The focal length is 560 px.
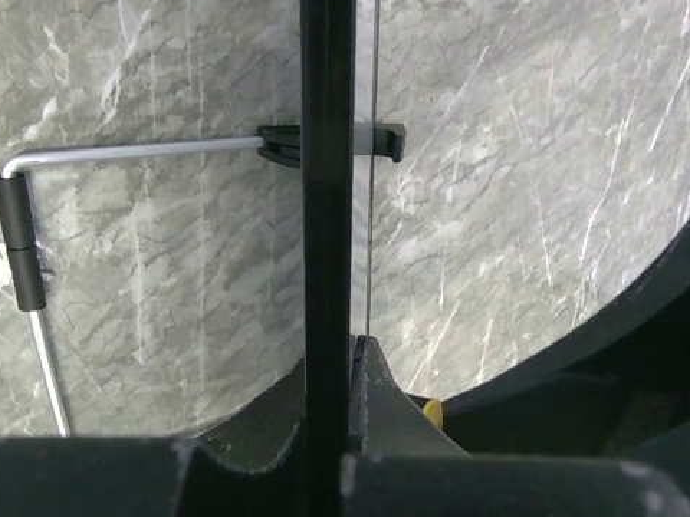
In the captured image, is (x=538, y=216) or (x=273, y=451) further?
(x=538, y=216)

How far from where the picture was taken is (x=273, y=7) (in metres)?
0.241

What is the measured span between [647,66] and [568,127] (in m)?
0.083

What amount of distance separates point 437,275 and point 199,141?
169 millimetres

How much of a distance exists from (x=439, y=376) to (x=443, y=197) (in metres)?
0.128

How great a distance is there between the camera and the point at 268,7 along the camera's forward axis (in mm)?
239

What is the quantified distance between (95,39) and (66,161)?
4.7 centimetres

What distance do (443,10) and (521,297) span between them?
20.6 centimetres

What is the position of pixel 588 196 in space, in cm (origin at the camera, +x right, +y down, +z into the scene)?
(17.6, -4.5, 39.9)

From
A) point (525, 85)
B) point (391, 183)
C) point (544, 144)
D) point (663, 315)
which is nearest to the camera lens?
point (663, 315)

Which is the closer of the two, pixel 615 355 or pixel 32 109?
pixel 615 355

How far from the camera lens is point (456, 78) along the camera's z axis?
0.302 metres

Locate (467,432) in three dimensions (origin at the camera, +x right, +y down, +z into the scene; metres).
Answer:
(0.035, 0.049, 0.156)

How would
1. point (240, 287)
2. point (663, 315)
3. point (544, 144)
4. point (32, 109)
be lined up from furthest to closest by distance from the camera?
point (544, 144), point (240, 287), point (32, 109), point (663, 315)

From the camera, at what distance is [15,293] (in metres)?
0.226

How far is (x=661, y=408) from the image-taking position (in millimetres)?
142

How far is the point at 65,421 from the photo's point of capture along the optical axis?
10.02 inches

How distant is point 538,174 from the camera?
14.27 inches

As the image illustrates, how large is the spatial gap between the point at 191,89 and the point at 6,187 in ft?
0.259

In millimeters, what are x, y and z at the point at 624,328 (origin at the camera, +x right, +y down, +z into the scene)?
(69, 17, 135)

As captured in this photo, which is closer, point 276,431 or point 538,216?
point 276,431

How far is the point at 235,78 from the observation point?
0.794 feet

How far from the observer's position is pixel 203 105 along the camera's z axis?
0.239m
